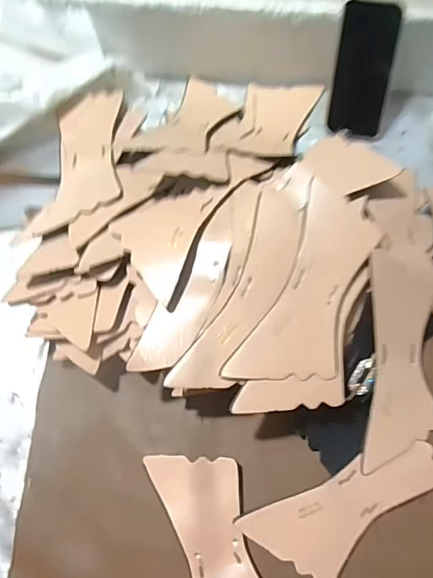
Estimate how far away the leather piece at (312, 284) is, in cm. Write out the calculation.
Edge pixels: (320, 180), (226, 378)
Real span parallel to the image plane: about 21.9 cm
Span in pixels = sqrt((320 - 226)^2 + (378 - 180)^2) = 219 px
Focal length: about 460 px
Depth = focal length * real span / span in pixels = 460 * 21.9 / 219 = 46.0 cm
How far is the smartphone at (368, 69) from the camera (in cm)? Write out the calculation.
Edge pixels: (374, 0), (353, 135)
Real span parallel to the image plane: about 17.2 cm
Span in pixels = sqrt((374 - 353)^2 + (135 - 0)^2) = 137 px
Depth = focal length * real span / span in pixels = 460 * 17.2 / 137 = 57.8 cm
